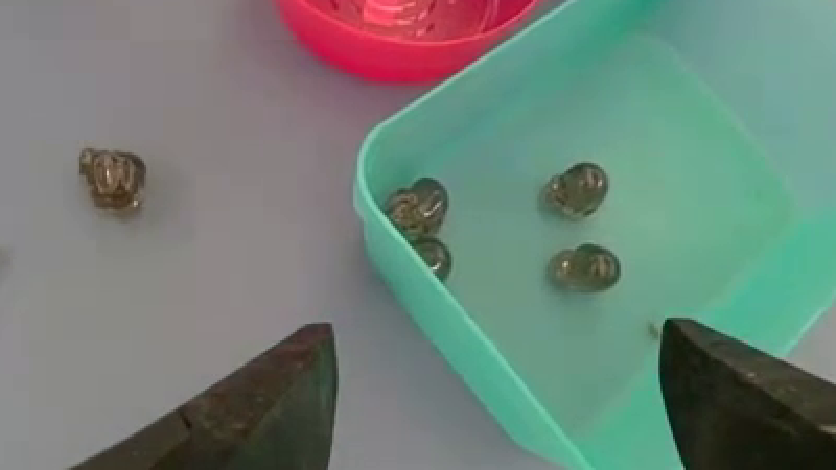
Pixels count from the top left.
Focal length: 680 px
**Question:** With the gripper fingers opening to 0.8 cm, is the small dark grey skull-like trinket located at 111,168 too wide to fit between them?
**Answer:** yep

**Question:** Which vertical direction in the frame gets the small dark grey skull-like trinket over to the teal bin located at 703,78?
**Answer:** up

**Question:** Vertical direction only, in the image: which way is the small dark grey skull-like trinket from the pink bin located at 414,17, up or down?
**Answer:** down

**Question:** The small dark grey skull-like trinket stays where it is. Does the pink bin located at 414,17 need to be moved left or right to reach it?
**Answer:** left

**Question:** left or right: which way should the teal bin located at 703,78 move to be centred horizontally in the shot?
**Answer:** left

